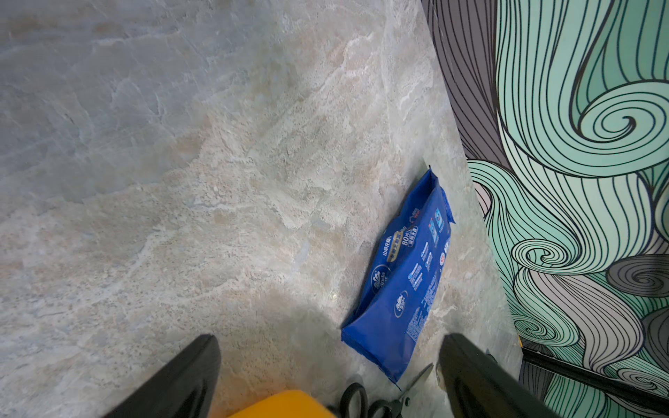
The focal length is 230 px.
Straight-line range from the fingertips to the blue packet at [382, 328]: 17 cm.
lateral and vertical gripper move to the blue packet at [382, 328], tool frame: 5 cm to the right; 12 cm down.
